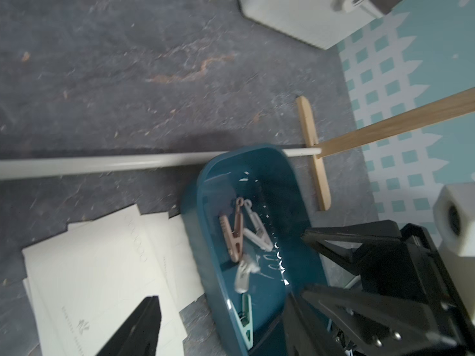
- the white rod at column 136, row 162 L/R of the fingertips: Left.
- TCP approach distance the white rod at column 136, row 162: 13.7cm.
